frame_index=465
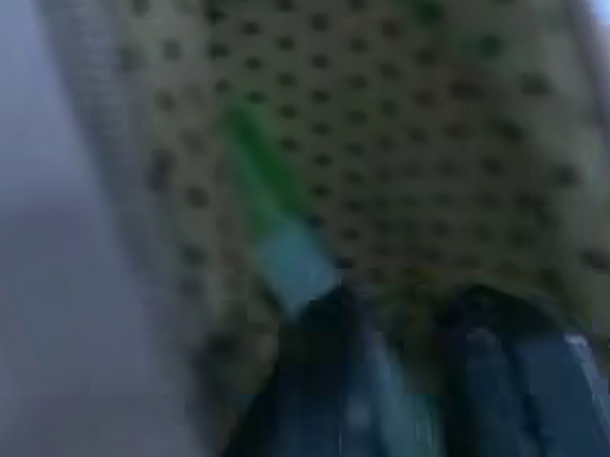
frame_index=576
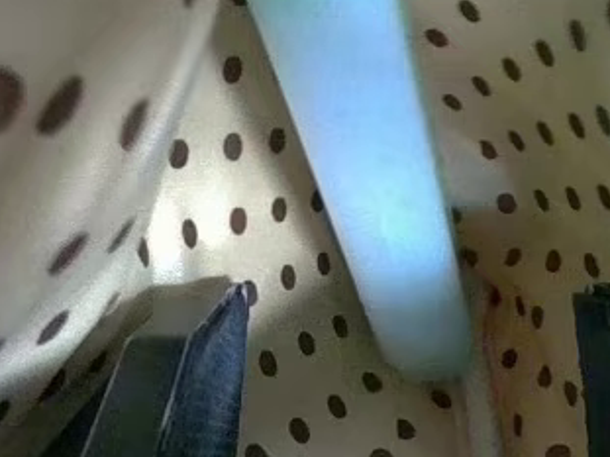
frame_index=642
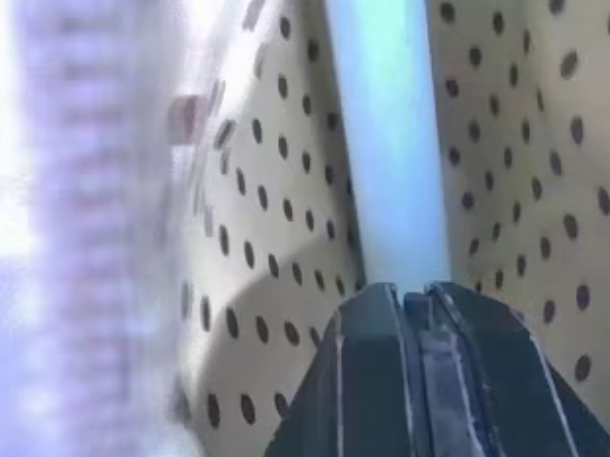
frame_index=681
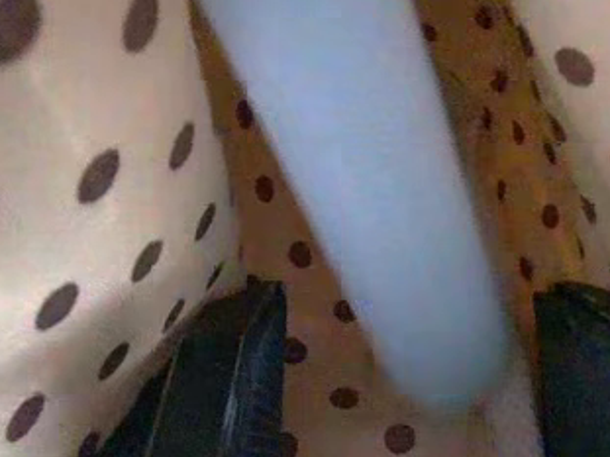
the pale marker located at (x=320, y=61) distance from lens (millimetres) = 69
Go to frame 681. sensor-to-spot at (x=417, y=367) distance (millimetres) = 92
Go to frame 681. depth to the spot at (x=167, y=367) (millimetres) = 79
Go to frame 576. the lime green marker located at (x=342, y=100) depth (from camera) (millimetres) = 90
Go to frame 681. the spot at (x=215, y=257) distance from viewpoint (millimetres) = 80
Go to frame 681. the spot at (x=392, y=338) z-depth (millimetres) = 91
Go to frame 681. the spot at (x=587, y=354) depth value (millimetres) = 80
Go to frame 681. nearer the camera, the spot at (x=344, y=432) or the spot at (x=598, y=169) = spot at (x=598, y=169)
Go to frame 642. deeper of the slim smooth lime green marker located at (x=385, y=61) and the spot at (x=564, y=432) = slim smooth lime green marker located at (x=385, y=61)
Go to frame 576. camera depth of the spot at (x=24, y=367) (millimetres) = 71
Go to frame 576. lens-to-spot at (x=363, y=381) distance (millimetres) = 128
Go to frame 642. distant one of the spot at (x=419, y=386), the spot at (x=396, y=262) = spot at (x=396, y=262)
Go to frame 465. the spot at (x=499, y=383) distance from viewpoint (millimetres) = 70
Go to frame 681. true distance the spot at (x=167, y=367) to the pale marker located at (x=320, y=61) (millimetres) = 35
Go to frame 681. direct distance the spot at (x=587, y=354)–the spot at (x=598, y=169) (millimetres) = 19
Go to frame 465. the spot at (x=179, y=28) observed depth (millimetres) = 103
